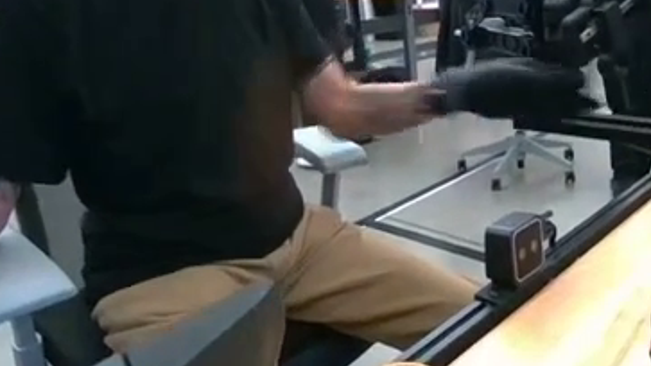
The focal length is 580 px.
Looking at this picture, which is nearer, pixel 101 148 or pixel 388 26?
pixel 101 148

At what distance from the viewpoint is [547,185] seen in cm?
288.9

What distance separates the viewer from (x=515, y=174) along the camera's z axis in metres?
3.100

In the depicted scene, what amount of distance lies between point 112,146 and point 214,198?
0.408ft

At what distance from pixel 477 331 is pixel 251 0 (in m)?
0.488

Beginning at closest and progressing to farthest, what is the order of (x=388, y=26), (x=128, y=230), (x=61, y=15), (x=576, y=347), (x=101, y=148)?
(x=576, y=347) → (x=61, y=15) → (x=101, y=148) → (x=128, y=230) → (x=388, y=26)

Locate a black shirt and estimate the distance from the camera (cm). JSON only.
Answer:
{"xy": [151, 101], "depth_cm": 65.5}

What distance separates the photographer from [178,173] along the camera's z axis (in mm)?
695

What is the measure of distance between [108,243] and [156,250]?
0.059 m

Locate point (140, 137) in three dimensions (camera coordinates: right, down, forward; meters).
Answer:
(-0.194, -0.048, 0.666)

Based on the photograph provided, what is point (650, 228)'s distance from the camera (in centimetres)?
52.0

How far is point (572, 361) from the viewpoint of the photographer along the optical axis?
360mm

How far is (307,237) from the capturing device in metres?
0.838

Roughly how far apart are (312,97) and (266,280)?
0.827 feet

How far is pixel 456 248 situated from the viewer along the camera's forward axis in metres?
2.382

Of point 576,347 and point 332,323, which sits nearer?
point 576,347

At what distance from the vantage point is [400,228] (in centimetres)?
264.5

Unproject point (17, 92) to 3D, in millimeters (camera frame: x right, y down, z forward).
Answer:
(-294, -87, 619)
